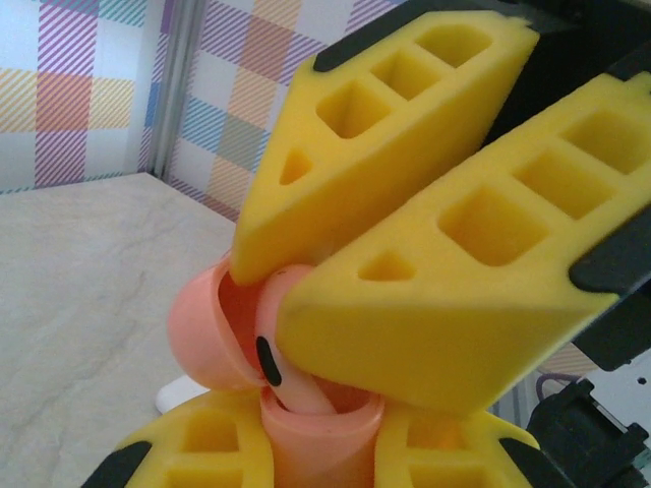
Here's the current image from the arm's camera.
farther-by the spot at <241, 106> vs the spot at <552, 34> = 687 millimeters
distant one of the salmon-pink charging case at <323, 452>, the spot at <56, 373> = the spot at <56, 373>
the salmon-pink earbud at <295, 384> range from camera = 60 millimeters
range delta the spot at <142, 107> minus the spot at <57, 121> = 141 millimeters
the spot at <246, 125> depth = 764 millimeters
the spot at <387, 352> camera depth = 51 millimeters
